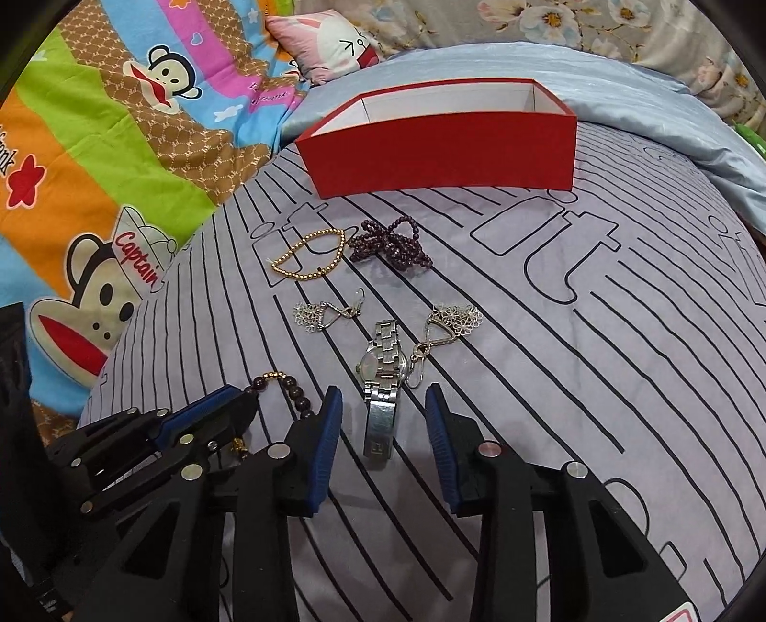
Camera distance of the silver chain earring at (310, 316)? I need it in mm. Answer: 178
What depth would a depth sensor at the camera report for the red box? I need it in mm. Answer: 164
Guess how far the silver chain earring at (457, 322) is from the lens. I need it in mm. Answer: 149
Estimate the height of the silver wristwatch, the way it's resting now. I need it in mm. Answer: 17
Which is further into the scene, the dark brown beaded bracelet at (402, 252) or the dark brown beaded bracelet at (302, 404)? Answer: dark brown beaded bracelet at (402, 252)
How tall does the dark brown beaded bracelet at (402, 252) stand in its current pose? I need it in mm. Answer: 16
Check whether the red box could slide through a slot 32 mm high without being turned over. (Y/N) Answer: N
